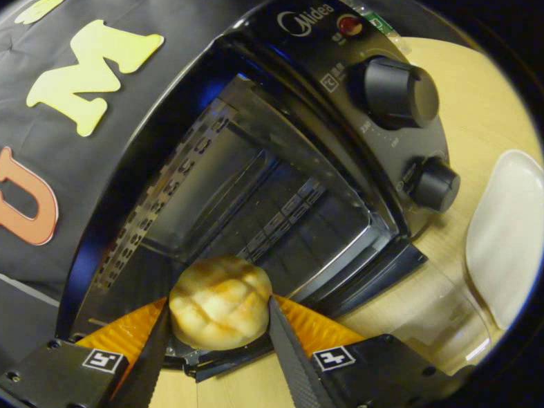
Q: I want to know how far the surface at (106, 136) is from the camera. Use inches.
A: 15.7in
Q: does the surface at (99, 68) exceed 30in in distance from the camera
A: no
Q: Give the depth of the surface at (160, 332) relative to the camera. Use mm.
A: 83mm
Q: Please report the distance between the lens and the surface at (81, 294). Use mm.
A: 93mm
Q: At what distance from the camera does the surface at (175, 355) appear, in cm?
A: 19.3cm
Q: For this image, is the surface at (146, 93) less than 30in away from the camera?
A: yes
